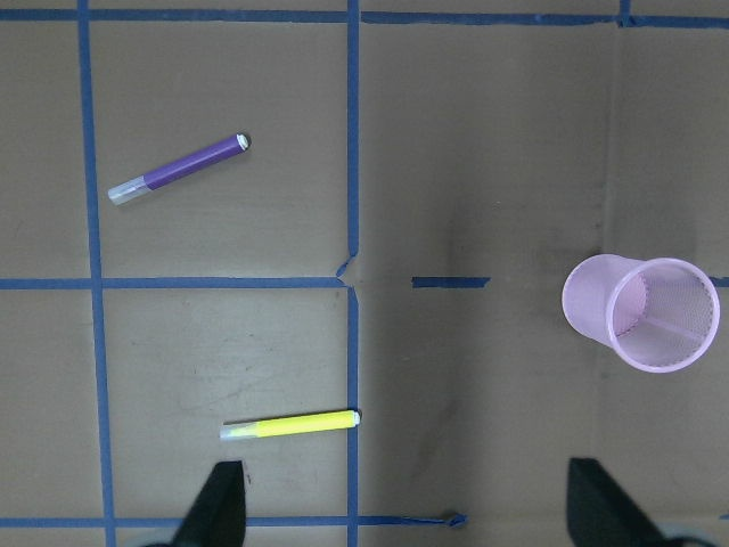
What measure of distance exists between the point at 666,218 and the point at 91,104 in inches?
21.33

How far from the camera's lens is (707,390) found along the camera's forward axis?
1.692 ft

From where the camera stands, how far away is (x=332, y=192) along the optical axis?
0.488 m

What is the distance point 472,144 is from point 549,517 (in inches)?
14.79

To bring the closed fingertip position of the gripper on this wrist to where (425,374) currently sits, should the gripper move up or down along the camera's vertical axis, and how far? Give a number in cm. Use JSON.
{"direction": "down", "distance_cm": 3.9}

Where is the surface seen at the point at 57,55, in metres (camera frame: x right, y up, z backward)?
(-0.279, 0.195, -0.469)

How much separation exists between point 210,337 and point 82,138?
21.5 cm

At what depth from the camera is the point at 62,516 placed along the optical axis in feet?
1.685

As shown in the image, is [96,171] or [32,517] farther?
[32,517]

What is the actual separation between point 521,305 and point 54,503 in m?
0.492

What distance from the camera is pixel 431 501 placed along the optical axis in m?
0.521

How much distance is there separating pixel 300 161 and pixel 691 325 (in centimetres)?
36.2

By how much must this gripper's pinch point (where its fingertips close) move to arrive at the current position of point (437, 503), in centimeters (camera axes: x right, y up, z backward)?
(5.6, -16.9, -36.0)

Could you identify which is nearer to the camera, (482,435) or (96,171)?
(96,171)

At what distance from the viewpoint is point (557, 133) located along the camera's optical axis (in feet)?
1.597

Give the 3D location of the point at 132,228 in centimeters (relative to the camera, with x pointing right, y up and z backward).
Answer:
(-21.9, 4.1, -48.7)

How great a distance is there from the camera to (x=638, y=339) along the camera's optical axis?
0.475 m

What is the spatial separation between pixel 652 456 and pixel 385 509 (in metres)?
0.270

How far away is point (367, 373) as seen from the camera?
19.91 inches

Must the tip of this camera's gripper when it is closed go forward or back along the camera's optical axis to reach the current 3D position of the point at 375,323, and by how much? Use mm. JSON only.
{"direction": "forward", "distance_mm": 340}

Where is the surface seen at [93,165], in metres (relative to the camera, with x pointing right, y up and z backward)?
(-0.251, 0.098, -0.480)

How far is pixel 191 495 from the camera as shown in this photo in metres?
0.514

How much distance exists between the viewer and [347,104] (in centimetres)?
48.0

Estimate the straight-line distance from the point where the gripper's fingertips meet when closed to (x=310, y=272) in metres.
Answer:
0.346
